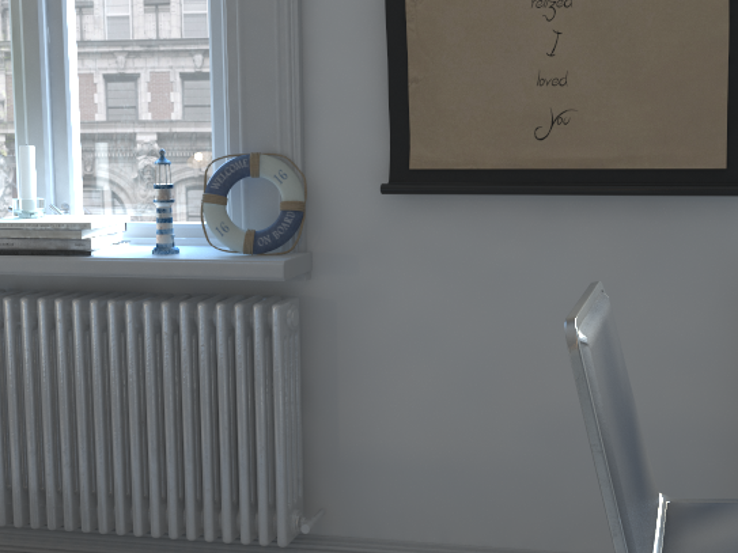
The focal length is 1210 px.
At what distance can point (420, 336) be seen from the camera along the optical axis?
270 cm

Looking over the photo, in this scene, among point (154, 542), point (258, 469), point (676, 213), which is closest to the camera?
point (676, 213)

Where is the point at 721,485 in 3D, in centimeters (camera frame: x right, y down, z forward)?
(76, 45, 256)

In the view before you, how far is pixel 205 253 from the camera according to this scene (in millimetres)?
2735

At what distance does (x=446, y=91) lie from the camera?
2577mm

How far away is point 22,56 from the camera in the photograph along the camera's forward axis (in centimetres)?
296

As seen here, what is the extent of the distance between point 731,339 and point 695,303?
0.35ft

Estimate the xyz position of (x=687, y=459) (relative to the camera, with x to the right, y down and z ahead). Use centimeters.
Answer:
(68, 40, 257)

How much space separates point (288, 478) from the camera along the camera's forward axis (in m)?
2.71

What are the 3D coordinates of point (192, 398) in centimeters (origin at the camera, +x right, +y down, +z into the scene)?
(-39, 27, 272)

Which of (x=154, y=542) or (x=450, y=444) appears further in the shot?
(x=154, y=542)

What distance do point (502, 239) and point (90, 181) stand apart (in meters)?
1.06

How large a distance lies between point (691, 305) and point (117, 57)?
4.86 ft

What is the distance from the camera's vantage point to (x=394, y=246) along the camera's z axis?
8.81 feet

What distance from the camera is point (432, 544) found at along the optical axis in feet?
9.01

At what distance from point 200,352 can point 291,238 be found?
32cm

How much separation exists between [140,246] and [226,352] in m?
0.40

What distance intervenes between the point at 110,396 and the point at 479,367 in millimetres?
835

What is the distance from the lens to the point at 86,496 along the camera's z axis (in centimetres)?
281

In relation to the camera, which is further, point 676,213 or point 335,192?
point 335,192

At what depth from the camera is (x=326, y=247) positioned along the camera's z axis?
273 centimetres

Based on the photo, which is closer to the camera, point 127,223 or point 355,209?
point 355,209

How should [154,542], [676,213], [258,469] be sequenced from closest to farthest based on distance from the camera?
[676,213] → [258,469] → [154,542]
